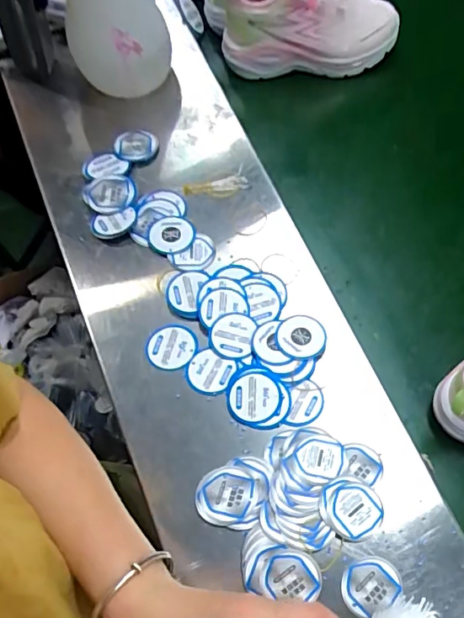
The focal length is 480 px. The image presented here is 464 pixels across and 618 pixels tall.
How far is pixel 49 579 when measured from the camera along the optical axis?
0.274 metres

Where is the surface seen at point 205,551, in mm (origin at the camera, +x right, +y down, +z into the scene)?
(-23, 208, 380)

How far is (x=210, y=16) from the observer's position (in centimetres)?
73.0

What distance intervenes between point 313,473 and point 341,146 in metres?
0.433

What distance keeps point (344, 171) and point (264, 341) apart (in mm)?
280

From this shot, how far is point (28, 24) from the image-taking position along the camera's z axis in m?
0.658

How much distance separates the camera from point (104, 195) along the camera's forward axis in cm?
58.9

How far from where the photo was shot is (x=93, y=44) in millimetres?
645

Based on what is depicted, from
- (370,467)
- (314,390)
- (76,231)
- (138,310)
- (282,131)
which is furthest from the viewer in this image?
(282,131)

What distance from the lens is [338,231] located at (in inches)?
22.65

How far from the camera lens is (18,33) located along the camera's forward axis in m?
0.673

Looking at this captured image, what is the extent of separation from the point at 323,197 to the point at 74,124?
305 millimetres

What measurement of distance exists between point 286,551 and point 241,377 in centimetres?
16.5

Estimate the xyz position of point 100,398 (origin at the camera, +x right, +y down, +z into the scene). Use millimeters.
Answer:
(-222, 172, 882)

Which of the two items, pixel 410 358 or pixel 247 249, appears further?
pixel 247 249

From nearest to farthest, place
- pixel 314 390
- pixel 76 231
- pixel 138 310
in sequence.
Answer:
pixel 314 390 < pixel 138 310 < pixel 76 231

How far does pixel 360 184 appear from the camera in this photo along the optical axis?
0.620 metres

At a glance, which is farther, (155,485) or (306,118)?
(306,118)

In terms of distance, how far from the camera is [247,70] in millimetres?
707

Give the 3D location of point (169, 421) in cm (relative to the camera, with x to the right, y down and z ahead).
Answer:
(-5.4, 10.9, 44.3)

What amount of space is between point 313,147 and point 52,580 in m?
0.567

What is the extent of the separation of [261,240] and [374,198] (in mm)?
155

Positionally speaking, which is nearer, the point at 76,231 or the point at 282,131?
the point at 76,231
